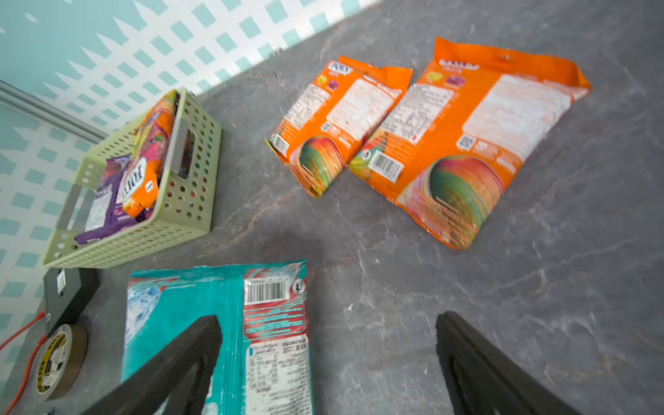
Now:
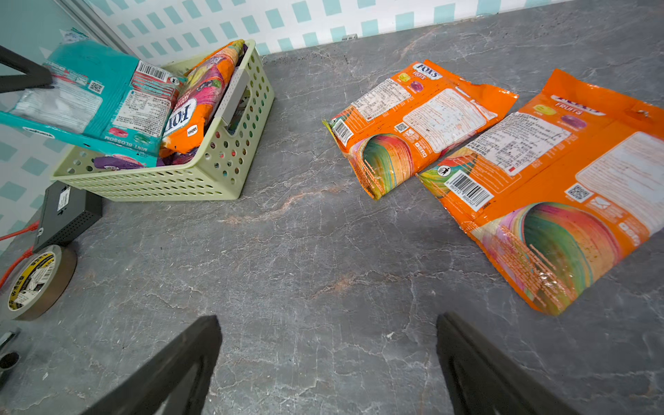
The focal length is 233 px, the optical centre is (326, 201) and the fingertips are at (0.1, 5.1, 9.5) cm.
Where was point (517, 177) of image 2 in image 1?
[419, 144]
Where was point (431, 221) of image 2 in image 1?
[366, 201]
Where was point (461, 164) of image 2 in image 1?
[377, 145]
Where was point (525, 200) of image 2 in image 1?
[428, 160]
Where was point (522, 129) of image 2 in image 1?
[418, 99]
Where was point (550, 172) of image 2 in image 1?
[443, 131]
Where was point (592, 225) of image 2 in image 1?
[477, 167]
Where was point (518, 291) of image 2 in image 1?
[439, 238]
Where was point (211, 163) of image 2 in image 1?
[172, 211]
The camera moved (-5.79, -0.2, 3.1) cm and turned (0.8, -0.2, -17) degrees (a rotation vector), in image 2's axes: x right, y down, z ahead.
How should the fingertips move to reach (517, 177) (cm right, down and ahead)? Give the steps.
In image 1: (419, 144)
Lens distortion: small
Without the rotation = (419, 144) rotated by (-0.8, 0.2, 17) degrees = (432, 177)
Parallax in x = 432 - 517 = -85 px
Pixels from centre = 432 - 326 = 106 px
Depth = (focal length × move right - pixels from centre × move ahead) / parallax = (233 × (-5.79) - 106 × 3.1) / (-85) = (-1349.07 - 328.6) / (-85) = -1677.67 / (-85) = 19.7 cm
Right of the camera ≈ 16.2 cm
Down from the camera ≈ -1.8 cm
From the fingertips = (right, down, depth) - fingertips = (16.2, -1.8, 19.7) - (0.1, 5.1, 9.5) = (16.1, -6.9, 10.2) cm
Would closing now pinch that exact spot? no
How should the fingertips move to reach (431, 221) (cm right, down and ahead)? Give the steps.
In image 1: (366, 201)
Lens distortion: small
Without the rotation = (366, 201) rotated by (-0.8, 0.2, 17) degrees = (365, 216)
Parallax in x = 365 - 431 = -66 px
Pixels from centre = 365 - 326 = 39 px
Depth = (focal length × move right - pixels from centre × move ahead) / parallax = (233 × (-5.79) - 39 × 3.1) / (-66) = (-1349.07 - 120.9) / (-66) = -1469.97 / (-66) = 22.3 cm
Right of the camera = (x - centre x) × depth / focal length = (431 - 326) × 22.3 / 233 = 10.0 cm
Down from the camera = (y - centre y) × depth / focal length = (221 - 201) × 22.3 / 233 = 1.9 cm
From the fingertips = (right, down, depth) - fingertips = (10.0, 1.9, 22.3) - (0.1, 5.1, 9.5) = (9.9, -3.2, 12.8) cm
Would closing now pinch that exact spot? no
